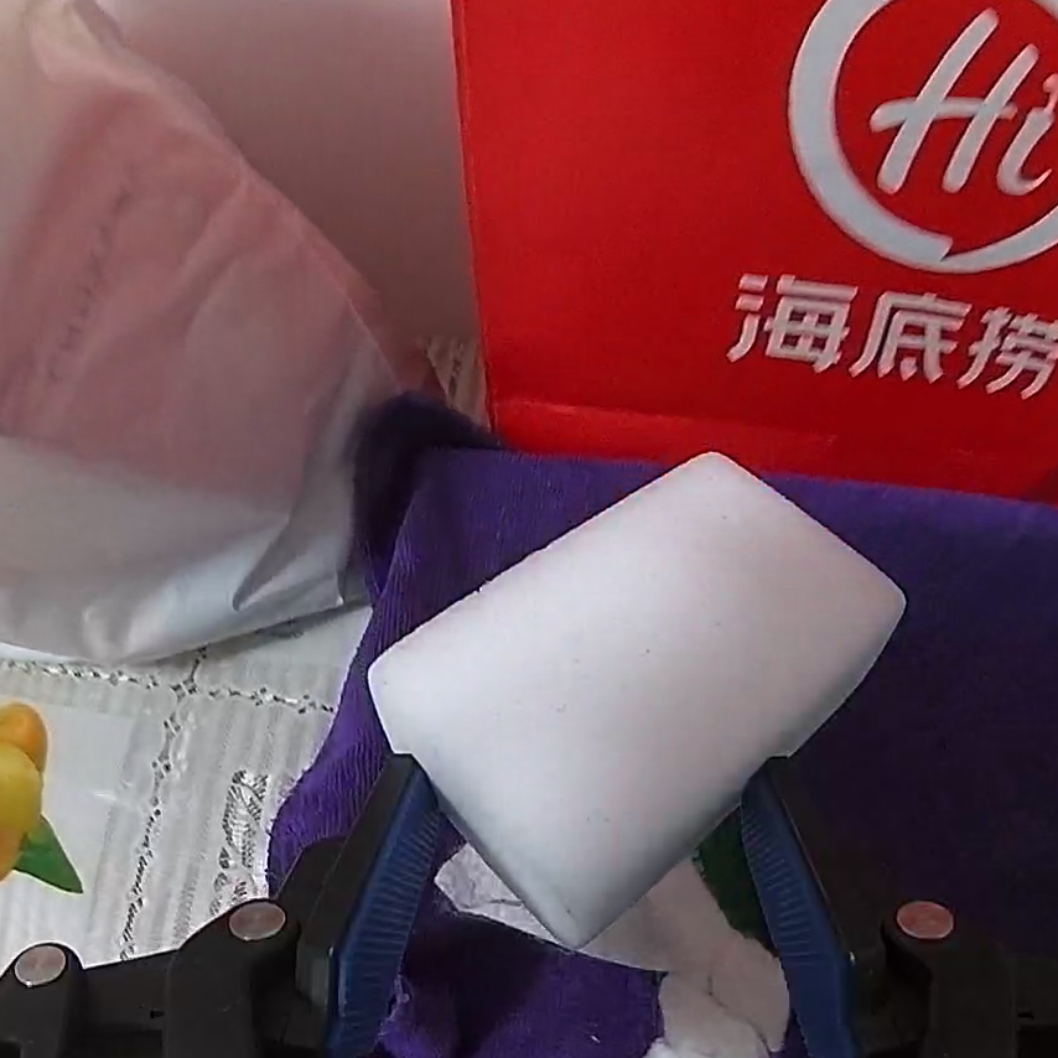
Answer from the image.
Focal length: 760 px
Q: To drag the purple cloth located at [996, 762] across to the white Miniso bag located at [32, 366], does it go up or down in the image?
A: up
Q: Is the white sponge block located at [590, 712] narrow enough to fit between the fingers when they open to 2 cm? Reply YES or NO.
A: NO
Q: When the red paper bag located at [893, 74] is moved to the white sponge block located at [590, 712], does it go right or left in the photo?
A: left
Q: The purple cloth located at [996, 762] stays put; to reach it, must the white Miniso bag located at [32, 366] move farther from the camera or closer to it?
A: farther
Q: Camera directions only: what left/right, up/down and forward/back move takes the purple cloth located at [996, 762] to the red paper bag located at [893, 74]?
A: left: 6.0 cm, up: 16.1 cm, back: 8.0 cm
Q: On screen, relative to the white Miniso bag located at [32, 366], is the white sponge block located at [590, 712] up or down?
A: down
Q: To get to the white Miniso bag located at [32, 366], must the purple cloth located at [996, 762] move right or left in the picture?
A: left
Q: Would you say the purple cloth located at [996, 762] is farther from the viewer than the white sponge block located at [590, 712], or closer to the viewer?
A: farther
